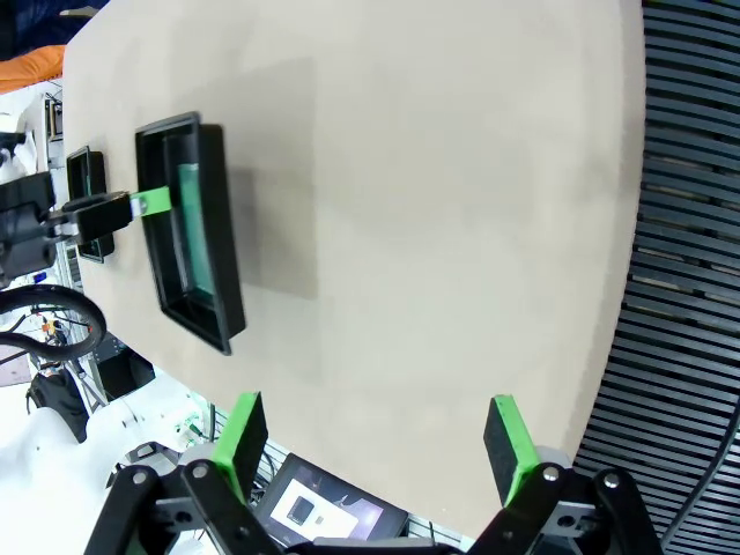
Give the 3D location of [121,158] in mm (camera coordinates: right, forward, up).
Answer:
(-350, 491, 181)

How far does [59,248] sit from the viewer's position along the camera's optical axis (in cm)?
138.2

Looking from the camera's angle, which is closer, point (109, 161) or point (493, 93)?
point (493, 93)

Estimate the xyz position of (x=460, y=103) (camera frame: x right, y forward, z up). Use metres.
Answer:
(0.055, 0.230, 0.111)

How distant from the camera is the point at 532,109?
0.21 metres

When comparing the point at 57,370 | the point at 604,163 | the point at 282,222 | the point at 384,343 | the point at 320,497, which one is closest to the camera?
the point at 604,163

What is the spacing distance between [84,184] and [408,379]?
0.66 m

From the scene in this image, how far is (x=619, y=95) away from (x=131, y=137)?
54.2 cm

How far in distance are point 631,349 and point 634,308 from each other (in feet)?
0.08

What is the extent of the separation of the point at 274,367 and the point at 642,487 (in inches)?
13.59

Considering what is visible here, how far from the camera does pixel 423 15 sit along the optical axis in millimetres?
222

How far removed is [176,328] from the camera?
0.52 m

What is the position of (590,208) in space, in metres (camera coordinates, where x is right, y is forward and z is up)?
(0.123, 0.206, 0.044)

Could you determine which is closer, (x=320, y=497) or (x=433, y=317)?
(x=433, y=317)

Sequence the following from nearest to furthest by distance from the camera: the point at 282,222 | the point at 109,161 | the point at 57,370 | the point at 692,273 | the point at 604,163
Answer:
the point at 692,273, the point at 604,163, the point at 282,222, the point at 109,161, the point at 57,370

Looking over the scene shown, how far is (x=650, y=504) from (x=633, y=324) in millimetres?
137

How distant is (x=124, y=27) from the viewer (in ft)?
1.37

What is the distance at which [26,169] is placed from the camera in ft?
4.56

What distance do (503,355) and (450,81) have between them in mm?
179

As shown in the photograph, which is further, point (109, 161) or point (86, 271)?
point (86, 271)

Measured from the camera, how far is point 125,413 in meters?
0.74

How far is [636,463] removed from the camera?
0.21 metres

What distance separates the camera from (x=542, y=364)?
0.25 m
